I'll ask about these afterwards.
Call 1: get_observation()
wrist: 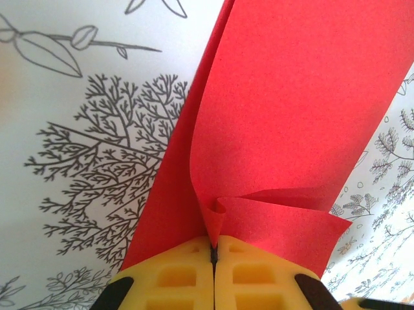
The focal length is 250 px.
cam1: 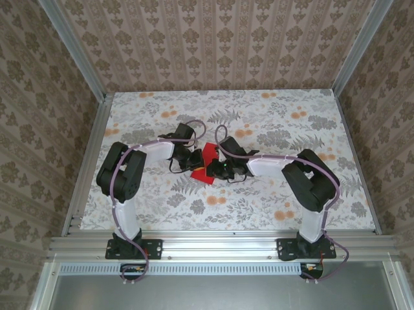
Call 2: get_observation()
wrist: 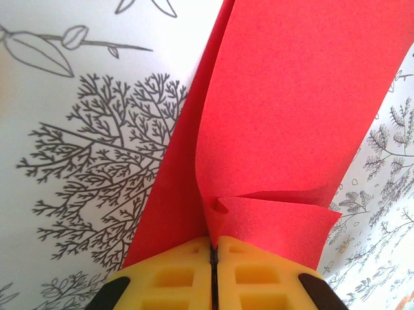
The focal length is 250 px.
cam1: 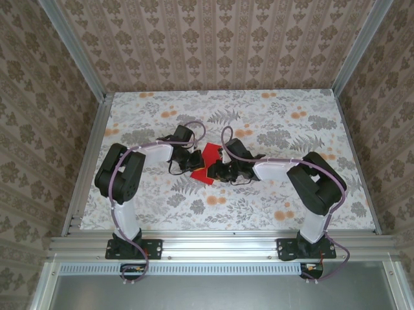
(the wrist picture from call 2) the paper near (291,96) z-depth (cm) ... 9
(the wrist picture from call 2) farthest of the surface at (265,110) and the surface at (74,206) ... surface at (265,110)
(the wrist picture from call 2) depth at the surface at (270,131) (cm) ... 9
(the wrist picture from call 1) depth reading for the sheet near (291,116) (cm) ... 9
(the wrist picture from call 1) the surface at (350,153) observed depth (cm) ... 12
